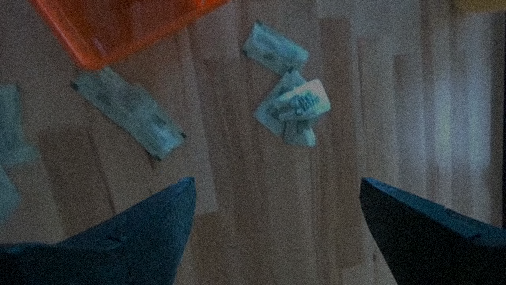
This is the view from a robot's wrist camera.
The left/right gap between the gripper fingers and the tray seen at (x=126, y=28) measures 11.8cm left.
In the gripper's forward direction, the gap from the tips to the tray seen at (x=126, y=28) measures 13.4cm.
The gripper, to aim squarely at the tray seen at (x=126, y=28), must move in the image up.
